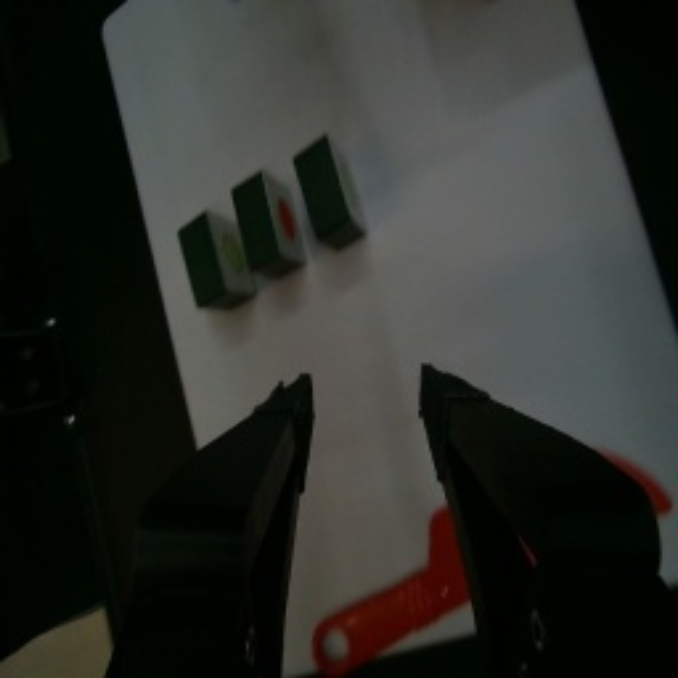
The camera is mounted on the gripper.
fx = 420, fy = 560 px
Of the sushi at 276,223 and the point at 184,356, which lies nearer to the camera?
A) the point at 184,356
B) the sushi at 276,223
B
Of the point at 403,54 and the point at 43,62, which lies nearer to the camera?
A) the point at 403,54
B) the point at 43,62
A
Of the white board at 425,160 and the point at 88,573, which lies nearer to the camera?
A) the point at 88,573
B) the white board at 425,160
B
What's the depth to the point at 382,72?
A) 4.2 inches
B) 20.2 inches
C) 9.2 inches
C
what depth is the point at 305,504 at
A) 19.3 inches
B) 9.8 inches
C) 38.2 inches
B
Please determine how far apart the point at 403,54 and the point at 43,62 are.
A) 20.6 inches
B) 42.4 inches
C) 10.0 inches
C
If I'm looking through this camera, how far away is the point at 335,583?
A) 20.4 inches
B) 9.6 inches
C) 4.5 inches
B
